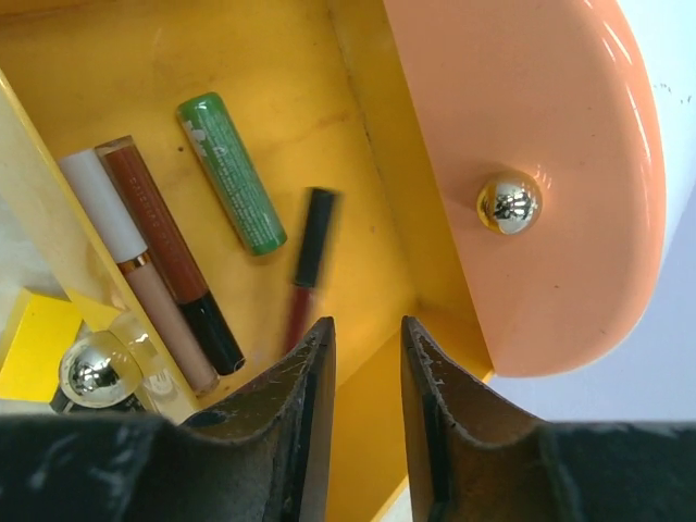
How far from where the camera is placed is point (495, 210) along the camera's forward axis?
160 mm

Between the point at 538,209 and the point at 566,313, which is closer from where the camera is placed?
the point at 538,209

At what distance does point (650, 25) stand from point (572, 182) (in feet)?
0.167

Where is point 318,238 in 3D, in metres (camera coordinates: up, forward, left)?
(0.010, 0.216, 0.013)

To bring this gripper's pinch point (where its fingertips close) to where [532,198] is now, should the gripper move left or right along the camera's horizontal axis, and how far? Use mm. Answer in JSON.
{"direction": "right", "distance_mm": 56}

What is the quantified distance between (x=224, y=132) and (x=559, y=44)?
124 mm

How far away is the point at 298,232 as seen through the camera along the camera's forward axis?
0.238 m

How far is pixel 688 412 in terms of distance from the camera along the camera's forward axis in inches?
14.27

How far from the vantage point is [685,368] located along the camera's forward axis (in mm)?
360

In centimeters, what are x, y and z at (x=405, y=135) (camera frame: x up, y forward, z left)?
(6.5, 24.2, -3.0)

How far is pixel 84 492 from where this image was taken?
32mm

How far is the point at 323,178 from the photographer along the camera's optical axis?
246 millimetres

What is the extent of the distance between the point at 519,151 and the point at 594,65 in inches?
1.40

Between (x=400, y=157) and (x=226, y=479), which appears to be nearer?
(x=226, y=479)

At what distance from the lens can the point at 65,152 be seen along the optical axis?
0.554 ft

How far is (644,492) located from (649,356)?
42.8cm

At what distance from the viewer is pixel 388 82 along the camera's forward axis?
231 mm

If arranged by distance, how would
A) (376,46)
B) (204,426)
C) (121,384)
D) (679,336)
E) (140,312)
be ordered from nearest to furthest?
(204,426) → (140,312) → (121,384) → (376,46) → (679,336)

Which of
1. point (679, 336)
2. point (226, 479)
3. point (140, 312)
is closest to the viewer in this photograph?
point (226, 479)

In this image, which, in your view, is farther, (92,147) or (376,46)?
(376,46)

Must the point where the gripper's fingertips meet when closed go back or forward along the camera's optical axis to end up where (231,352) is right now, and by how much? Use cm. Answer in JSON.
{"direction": "forward", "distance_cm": 5.7}

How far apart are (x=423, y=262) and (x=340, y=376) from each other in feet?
0.273

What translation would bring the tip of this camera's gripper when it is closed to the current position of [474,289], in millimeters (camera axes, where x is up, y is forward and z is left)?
(9, 60, -50)

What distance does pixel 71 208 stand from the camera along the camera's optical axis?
0.108 meters

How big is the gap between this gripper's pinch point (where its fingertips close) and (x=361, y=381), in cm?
12.6

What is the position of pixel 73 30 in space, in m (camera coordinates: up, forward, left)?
(0.079, 0.167, 0.093)

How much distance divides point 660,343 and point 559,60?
0.337 meters
